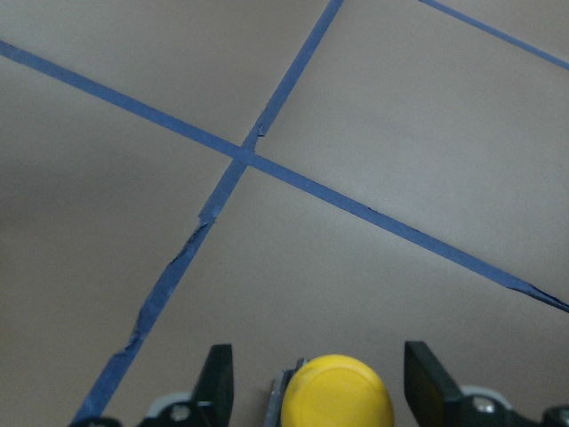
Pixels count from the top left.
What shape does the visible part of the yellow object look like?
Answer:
The visible part of the yellow object looks round.
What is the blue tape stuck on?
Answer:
A flat grey-brown surface
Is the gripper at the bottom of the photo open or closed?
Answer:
The gripper is open.
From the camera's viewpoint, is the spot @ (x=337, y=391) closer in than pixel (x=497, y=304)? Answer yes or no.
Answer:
yes
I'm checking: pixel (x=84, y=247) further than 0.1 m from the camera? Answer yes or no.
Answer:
yes
